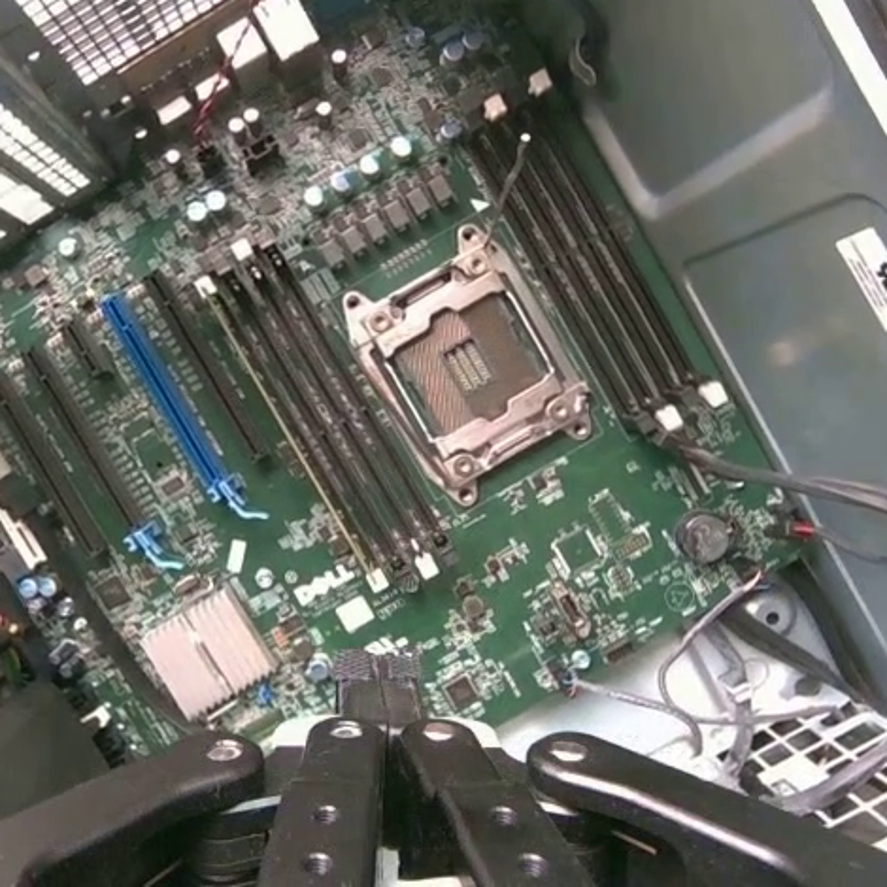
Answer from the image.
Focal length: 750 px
Is the motherboard at column 338, row 387 under 67 cm wide?
[a] No [b] Yes
b
Measured from the camera's view, what's the offset of the motherboard at column 338, row 387 from the processor socket at column 459, row 350 in left/right, up/down and forward/back?
[a] left: 5.1 cm, down: 1.6 cm and forward: 0.2 cm [b] right: 5.1 cm, down: 1.6 cm and forward: 0.2 cm
a
